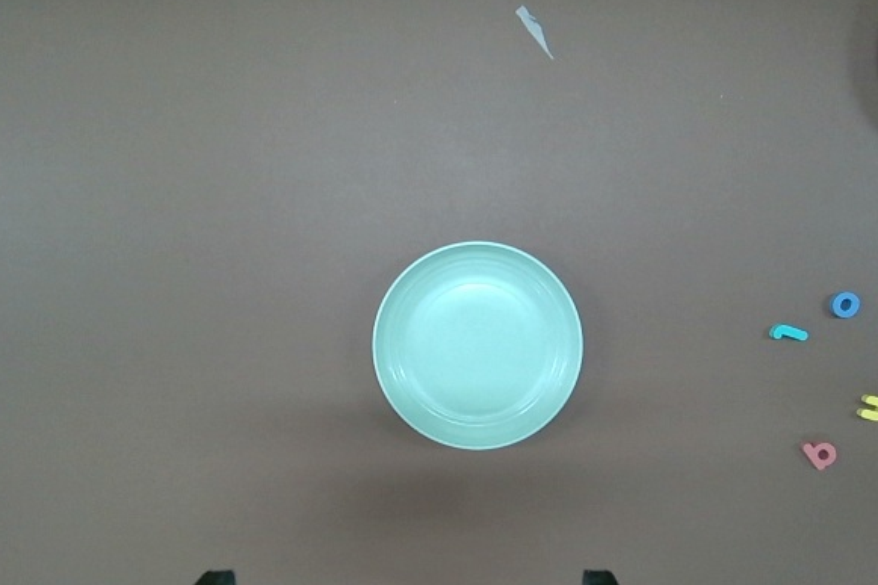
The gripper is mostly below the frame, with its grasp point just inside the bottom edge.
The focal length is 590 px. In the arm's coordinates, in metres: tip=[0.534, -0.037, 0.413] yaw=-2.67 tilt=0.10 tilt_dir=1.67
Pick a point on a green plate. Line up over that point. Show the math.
Green plate: pixel (478, 340)
Going straight down, the gripper lands at: (452, 350)
Offset right in the image ≈ 0.026 m
Offset up in the image ≈ 0.008 m
Image right, in the arm's axes = (cos(yaw), sin(yaw)) = (cos(-2.67), sin(-2.67)) = (-0.891, -0.454)
Image up, in the arm's axes = (-sin(yaw), cos(yaw)) = (0.454, -0.891)
Move = offset right × image right + offset up × image up = 0.026 × (-0.891, -0.454) + 0.008 × (0.454, -0.891) = (-0.020, -0.019) m
New position = tip + move = (0.534, -0.037) + (-0.020, -0.019) = (0.514, -0.056) m
Length of the move = √((-0.020)² + (-0.019)²) = 0.028 m
Lined up before the move (within 0.02 m)? 0.028 ≥ 0.02, so no
